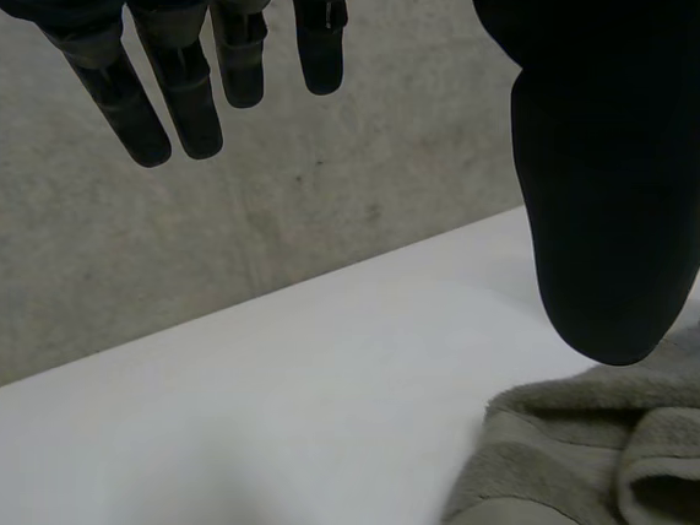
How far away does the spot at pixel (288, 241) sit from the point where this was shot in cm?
approx. 71.6 cm
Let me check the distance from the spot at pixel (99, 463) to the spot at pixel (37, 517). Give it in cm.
approx. 5.8 cm
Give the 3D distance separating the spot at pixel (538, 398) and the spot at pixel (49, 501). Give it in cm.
approx. 37.7 cm
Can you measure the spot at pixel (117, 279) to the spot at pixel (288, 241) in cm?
approx. 24.0 cm
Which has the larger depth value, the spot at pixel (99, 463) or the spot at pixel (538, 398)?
the spot at pixel (99, 463)
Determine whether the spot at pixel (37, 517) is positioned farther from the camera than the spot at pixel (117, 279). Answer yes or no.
no
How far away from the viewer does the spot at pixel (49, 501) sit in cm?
approx. 36.2 cm
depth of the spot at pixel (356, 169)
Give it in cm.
approx. 74.4 cm
